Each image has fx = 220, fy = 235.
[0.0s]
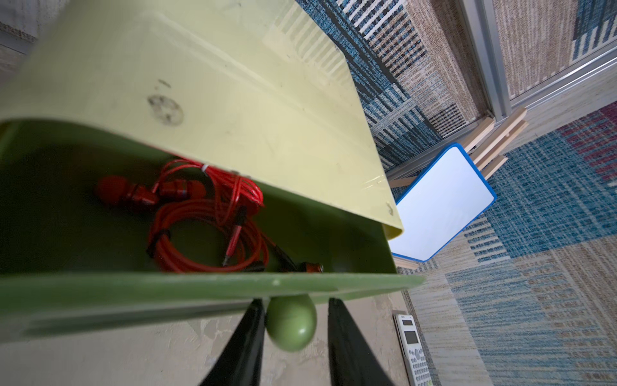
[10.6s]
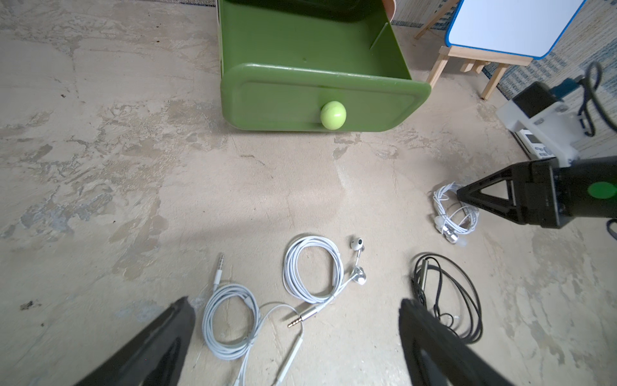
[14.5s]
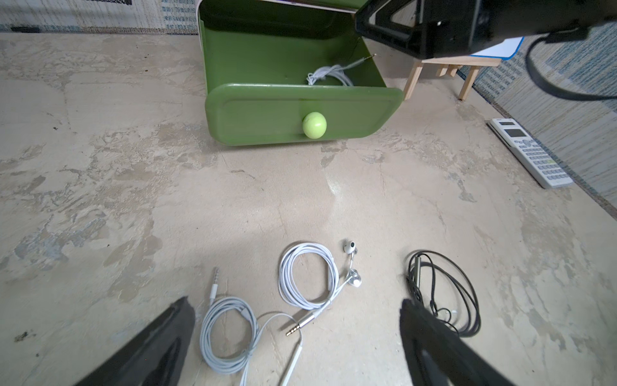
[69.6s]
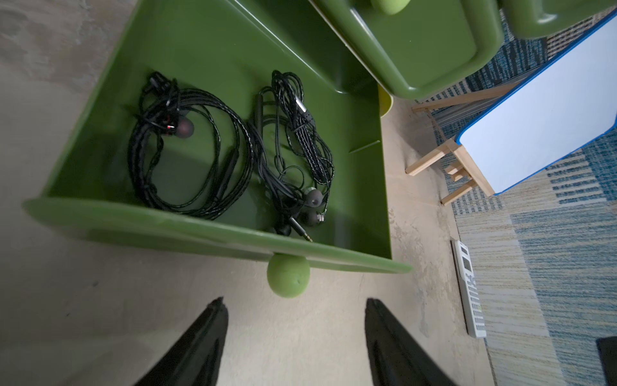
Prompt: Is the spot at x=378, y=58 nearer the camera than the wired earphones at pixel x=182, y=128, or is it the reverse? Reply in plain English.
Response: The wired earphones at pixel x=182, y=128 are in front.

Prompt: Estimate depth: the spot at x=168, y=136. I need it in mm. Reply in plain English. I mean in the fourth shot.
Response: The spot at x=168, y=136 sits about 118mm away.

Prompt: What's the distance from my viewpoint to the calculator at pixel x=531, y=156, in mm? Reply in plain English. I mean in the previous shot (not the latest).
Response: 437mm or so.

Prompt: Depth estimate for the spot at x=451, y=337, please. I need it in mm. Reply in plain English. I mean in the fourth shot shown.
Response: The spot at x=451, y=337 sits about 345mm away.

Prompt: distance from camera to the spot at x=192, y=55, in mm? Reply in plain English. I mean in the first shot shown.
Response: Looks like 81mm.

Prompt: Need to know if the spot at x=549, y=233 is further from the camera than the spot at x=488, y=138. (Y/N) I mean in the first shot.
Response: Y.

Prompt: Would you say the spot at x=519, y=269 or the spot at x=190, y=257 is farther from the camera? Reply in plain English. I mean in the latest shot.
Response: That's the spot at x=519, y=269.

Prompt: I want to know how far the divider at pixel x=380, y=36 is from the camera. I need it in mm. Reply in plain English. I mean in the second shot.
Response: I'd estimate 268mm.

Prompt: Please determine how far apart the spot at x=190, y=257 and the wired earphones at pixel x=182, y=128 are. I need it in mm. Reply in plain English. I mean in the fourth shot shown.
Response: Looks like 68mm.

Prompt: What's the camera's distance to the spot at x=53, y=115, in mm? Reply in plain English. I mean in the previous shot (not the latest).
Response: 266mm.

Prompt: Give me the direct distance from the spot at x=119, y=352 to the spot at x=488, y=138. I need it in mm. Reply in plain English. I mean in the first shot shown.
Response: It comes to 547mm.

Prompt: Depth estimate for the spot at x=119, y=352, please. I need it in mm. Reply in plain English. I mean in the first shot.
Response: Around 186mm.

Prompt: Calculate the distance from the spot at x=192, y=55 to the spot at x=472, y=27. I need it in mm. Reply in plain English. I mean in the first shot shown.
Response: Approximately 420mm.

